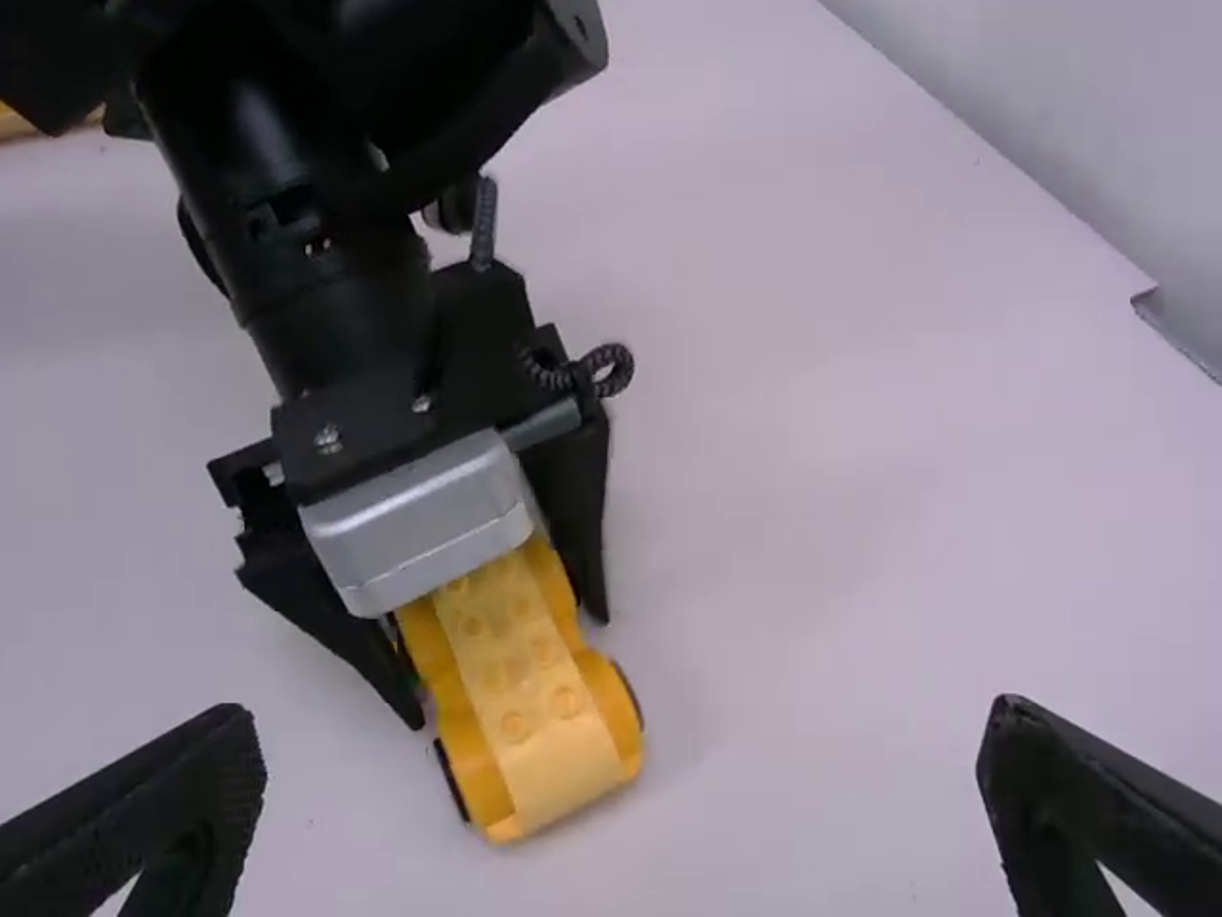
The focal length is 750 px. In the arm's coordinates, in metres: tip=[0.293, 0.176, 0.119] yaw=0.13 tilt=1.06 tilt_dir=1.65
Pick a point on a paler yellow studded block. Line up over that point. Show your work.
Paler yellow studded block: pixel (537, 711)
Spot straight below the gripper: (572, 882)
Gap right in the image ≈ -0.013 m
Gap up in the image ≈ 0.039 m
Image right, in the arm's axes = (cos(yaw), sin(yaw)) = (cos(0.13), sin(0.13)) = (0.992, 0.130)
Image up, in the arm's axes = (-sin(yaw), cos(yaw)) = (-0.130, 0.992)
Move = gap right · image right + gap up · image up = -0.013 · (0.992, 0.130) + 0.039 · (-0.130, 0.992) = (-0.018, 0.037) m
New position = tip + move = (0.293, 0.176) + (-0.018, 0.037) = (0.275, 0.213) m
Distance to move = √((-0.018)² + 0.037²) = 0.041 m
Lined up before the move (within 0.02 m)? 0.041 ≥ 0.02, so no
